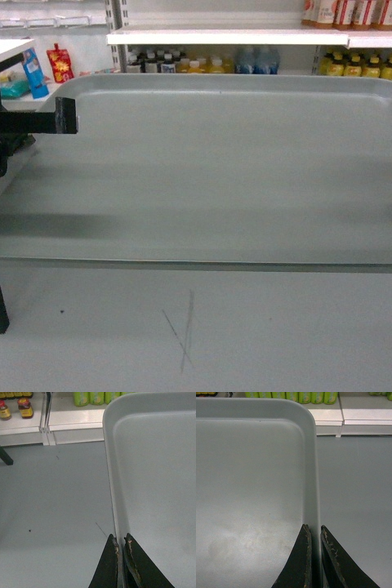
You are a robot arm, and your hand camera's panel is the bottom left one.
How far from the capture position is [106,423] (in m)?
0.160

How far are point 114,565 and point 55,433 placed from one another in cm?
131.9

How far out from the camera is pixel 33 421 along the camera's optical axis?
1260 millimetres

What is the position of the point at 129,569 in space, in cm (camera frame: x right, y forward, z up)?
(1.3, 8.1, -3.3)

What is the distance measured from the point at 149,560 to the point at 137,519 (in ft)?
0.128

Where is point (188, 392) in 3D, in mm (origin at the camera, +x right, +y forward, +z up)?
(72, 160, 78)

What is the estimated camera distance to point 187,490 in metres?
0.127

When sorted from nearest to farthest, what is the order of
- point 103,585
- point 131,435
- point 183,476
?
point 103,585 < point 183,476 < point 131,435

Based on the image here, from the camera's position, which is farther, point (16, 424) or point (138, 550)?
point (16, 424)

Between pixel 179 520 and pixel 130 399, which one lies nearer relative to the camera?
pixel 179 520

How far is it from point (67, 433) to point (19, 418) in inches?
12.25

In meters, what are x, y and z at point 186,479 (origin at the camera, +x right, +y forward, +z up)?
(0.059, 0.133, 0.007)

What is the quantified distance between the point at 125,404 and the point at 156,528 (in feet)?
0.347

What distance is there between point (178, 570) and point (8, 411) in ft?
4.614

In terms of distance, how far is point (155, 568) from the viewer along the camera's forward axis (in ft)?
0.240

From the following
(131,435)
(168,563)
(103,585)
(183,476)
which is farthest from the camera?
(131,435)

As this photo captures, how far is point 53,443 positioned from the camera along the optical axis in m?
1.363

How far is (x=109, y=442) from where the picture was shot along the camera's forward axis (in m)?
0.153

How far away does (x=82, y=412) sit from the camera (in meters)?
1.299

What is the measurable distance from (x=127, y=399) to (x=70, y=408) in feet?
4.156

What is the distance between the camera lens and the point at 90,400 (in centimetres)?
132.2

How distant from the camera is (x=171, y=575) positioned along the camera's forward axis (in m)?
0.096

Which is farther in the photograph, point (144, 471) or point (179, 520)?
point (144, 471)
